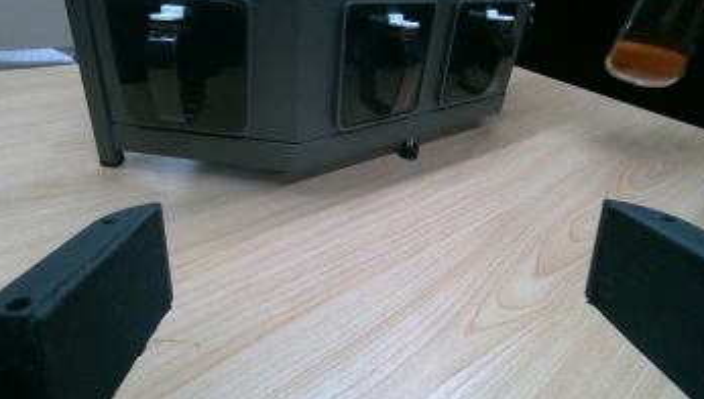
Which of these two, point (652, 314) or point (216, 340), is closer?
point (652, 314)

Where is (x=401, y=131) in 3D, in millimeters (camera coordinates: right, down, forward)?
(40, -56, 366)

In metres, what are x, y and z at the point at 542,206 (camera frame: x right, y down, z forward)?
(0.147, 0.005, 0.349)

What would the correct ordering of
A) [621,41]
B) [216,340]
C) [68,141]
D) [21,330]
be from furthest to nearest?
[621,41], [68,141], [216,340], [21,330]

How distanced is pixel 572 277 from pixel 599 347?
0.179ft

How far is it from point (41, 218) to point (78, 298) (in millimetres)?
238

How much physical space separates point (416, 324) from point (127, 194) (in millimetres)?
202

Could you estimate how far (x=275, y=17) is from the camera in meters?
0.255

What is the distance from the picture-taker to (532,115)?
21.38 inches

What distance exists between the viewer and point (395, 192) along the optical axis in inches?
13.37

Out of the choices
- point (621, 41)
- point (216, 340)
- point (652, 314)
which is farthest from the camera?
point (621, 41)

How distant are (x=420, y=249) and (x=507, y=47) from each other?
19.9 cm

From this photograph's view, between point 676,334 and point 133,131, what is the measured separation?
0.307m

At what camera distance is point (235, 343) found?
20.0 centimetres

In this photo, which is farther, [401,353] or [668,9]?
[668,9]

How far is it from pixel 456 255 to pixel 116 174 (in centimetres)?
23.9

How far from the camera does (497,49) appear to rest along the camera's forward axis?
364 millimetres

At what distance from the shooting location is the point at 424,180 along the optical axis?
361 millimetres

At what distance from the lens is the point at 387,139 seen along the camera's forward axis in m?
0.358

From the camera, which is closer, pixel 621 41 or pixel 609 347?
pixel 609 347

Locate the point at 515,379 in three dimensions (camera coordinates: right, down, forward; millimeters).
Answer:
(75, 83, 207)

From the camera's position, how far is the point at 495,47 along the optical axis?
1.194ft

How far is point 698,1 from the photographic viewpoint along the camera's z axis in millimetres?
400
